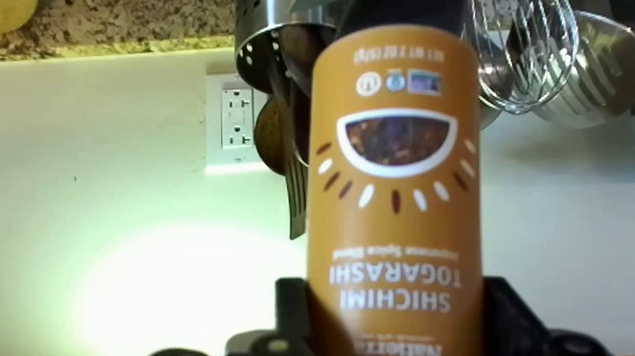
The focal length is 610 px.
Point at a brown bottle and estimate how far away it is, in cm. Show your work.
Position in the image: (396, 222)
Opposite edges: (307, 241), (480, 237)
Span in the image = sqrt((480 - 307)^2 + (241 - 237)^2) = 173 px
Real span ≈ 4.4 cm
Distance from the camera = focal length * real span / span in the image = 610 * 4.4 / 173 = 15.5 cm
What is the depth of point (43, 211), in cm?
64.3
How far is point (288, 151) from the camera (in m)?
0.568
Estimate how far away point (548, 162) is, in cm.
60.3
